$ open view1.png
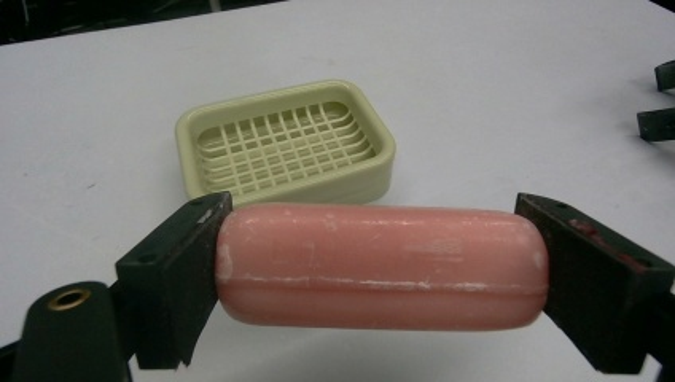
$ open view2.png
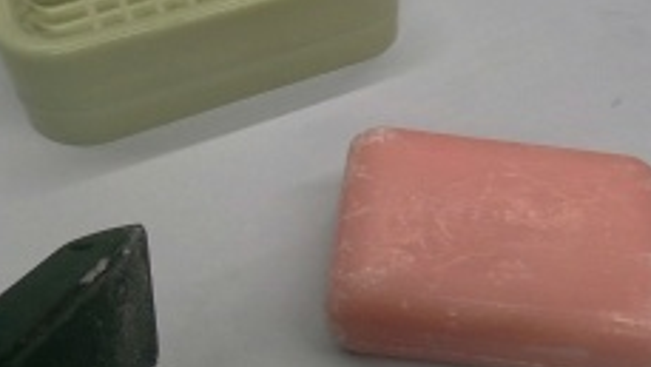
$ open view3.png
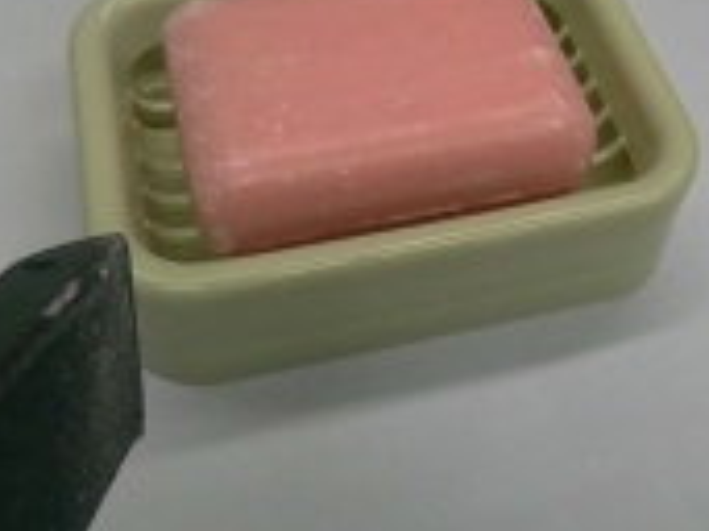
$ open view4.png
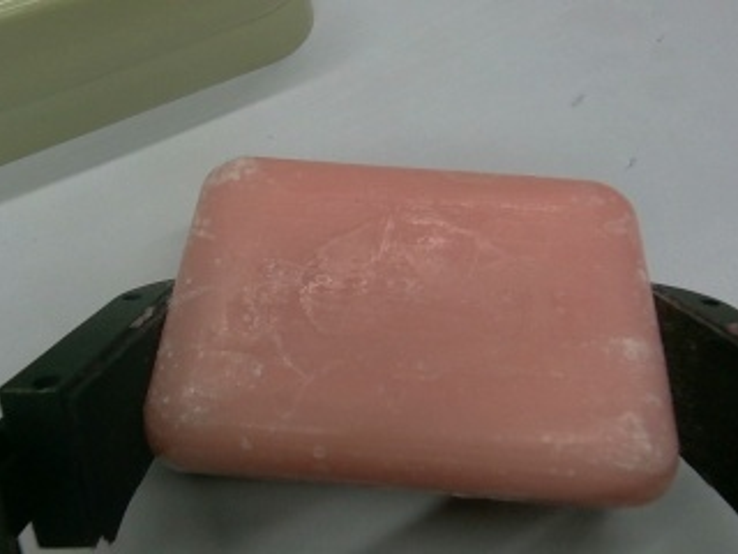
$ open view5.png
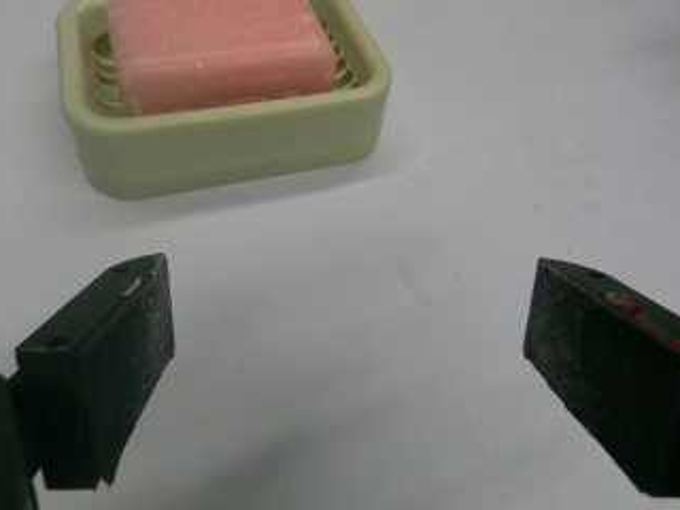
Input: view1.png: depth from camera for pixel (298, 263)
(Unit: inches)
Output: 3.0 inches
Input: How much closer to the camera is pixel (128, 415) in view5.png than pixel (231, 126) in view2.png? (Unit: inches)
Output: 4.6 inches
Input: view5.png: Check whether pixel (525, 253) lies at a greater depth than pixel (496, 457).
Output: yes
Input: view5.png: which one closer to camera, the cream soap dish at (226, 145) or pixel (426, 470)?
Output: pixel (426, 470)
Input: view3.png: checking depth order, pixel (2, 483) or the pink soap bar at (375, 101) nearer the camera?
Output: pixel (2, 483)
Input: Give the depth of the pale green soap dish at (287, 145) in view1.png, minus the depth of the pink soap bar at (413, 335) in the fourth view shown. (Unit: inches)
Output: 6.2 inches
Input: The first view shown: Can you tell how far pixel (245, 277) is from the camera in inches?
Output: 3.0 inches
